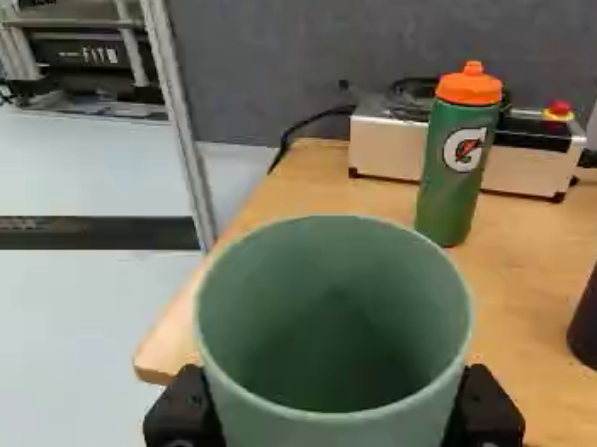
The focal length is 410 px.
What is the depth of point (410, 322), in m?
0.146
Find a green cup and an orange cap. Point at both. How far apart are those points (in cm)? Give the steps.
Green cup: pixel (334, 320), depth ≈ 16.3 cm
Orange cap: pixel (470, 87), depth ≈ 42.1 cm
Offset across the image ≈ 25.5 cm
Depth offset = 42.1 − 16.3 = 25.8 cm
Straight-line distance = √(offset across the image² + depth offset²) = √(25.5² + 25.8²) = 36.3 cm
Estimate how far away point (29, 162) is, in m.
2.339
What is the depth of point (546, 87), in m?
0.732
